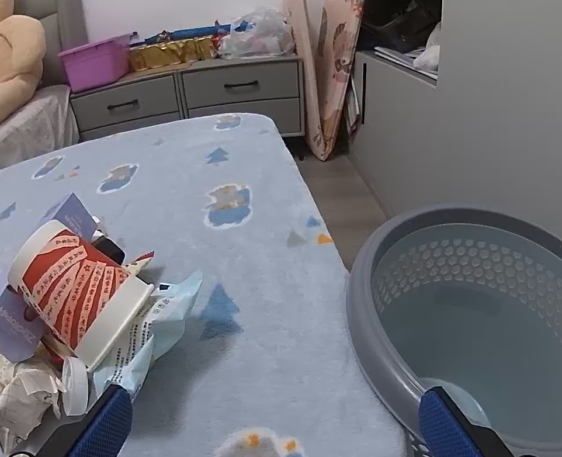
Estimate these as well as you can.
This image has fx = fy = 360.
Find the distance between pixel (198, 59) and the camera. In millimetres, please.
Estimated at 1413 millimetres.

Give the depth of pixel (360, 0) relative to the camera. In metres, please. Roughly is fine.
Roughly 1.16 metres.

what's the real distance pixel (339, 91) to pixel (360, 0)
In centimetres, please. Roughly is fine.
Somewhere around 40 centimetres.

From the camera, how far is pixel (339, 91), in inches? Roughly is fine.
Approximately 55 inches.

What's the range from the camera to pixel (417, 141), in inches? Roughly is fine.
About 35 inches.

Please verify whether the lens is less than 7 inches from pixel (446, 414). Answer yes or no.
yes

